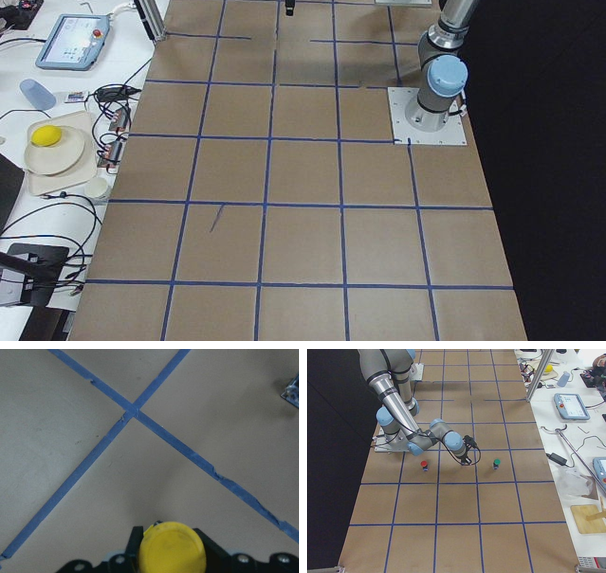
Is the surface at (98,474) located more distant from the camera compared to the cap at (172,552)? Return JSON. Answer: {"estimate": true}
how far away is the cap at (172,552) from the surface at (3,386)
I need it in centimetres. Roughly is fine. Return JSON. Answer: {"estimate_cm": 26}
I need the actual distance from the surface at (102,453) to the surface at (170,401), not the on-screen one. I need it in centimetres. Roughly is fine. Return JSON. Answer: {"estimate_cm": 9}
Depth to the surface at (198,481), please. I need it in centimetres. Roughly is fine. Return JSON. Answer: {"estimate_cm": 22}
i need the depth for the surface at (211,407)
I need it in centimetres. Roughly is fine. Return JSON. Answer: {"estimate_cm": 23}
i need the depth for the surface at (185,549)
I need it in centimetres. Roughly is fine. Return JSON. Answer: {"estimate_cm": 12}
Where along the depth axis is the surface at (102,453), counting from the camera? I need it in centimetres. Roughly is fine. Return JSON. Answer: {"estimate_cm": 23}
